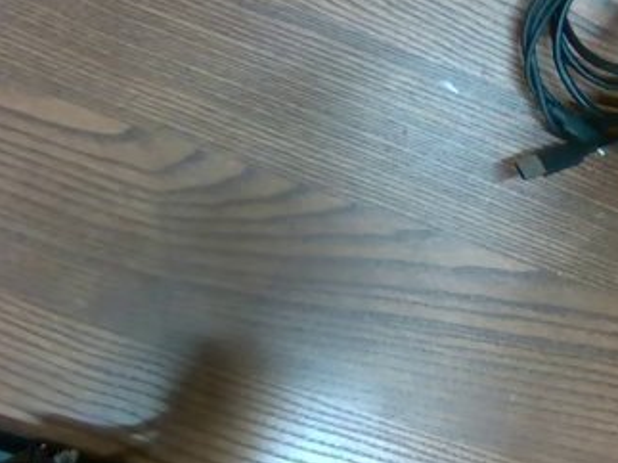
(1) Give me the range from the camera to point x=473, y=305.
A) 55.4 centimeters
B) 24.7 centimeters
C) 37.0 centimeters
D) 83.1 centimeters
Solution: C
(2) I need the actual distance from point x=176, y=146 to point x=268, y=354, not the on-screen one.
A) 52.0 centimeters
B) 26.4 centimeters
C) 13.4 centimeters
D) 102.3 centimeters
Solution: C
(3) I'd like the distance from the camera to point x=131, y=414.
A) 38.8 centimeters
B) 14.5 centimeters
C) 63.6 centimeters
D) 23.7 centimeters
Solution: A
